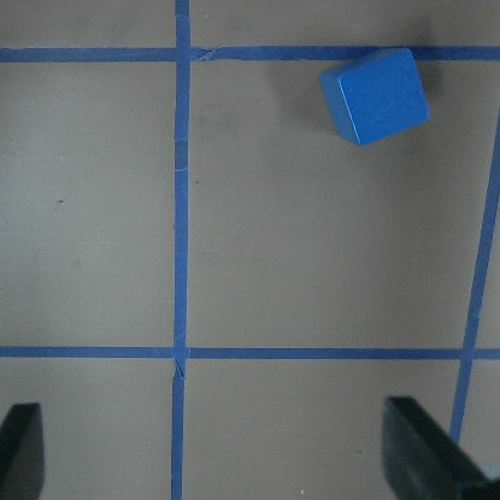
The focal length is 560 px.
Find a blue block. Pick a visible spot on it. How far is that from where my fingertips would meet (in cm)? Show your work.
Where the fingertips would meet: at (208, 412), depth ≈ 16.0 cm
Blue block: at (375, 95), depth ≈ 36.0 cm
Forward = object depth − fingertip depth = 36.0 − 16.0 = 20.0 cm
Right of the fingertips ≈ 12.2 cm
Down from the fingertips ≈ -13.2 cm
Straight-line distance = √(forward² + right² + down²) = √(20.0² + 12.2² + (-13.2)²) = 26.9 cm
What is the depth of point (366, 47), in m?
0.40
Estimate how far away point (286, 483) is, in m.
0.50
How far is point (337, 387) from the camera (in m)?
0.47
